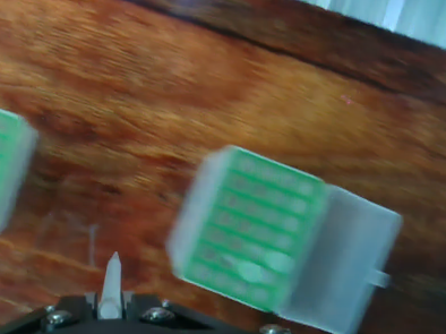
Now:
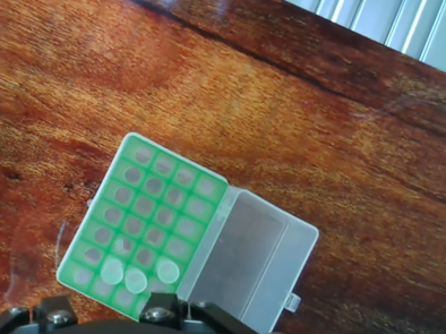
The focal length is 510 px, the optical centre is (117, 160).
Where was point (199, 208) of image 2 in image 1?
[301, 207]
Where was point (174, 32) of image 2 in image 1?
[246, 51]
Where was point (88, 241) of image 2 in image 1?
[205, 242]
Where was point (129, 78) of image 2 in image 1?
[208, 96]
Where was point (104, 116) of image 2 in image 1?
[188, 131]
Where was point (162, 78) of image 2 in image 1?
[238, 93]
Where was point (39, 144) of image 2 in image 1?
[132, 161]
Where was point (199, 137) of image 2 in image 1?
[275, 141]
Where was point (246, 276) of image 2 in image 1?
[333, 262]
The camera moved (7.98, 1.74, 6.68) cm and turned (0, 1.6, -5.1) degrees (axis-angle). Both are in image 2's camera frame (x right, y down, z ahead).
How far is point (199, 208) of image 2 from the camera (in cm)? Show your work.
In image 1: (301, 207)
Lens distortion: small
Without the rotation = (301, 207) rotated by (0, -1.6, 5.1) degrees = (280, 222)
Shift in x = 280 - 199 = 81 px
Pixels from centre = 280 - 117 = 163 px
Depth = (focal length * move right - pixels from centre * move ahead) / shift = (510 * 7.98 - 163 * 6.68) / 81 = (4069.8 - 1088.84) / 81 = 2980.96 / 81 = 36.8 cm
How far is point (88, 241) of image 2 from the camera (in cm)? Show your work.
In image 1: (205, 242)
Lens distortion: small
Without the rotation = (205, 242) rotated by (0, -1.6, 5.1) degrees = (183, 248)
Shift in x = 183 - 88 = 95 px
Pixels from centre = 183 - 117 = 66 px
Depth = (focal length * move right - pixels from centre * move ahead) / shift = (510 * 7.98 - 66 * 6.68) / 95 = (4069.8 - 440.88) / 95 = 3628.92 / 95 = 38.2 cm
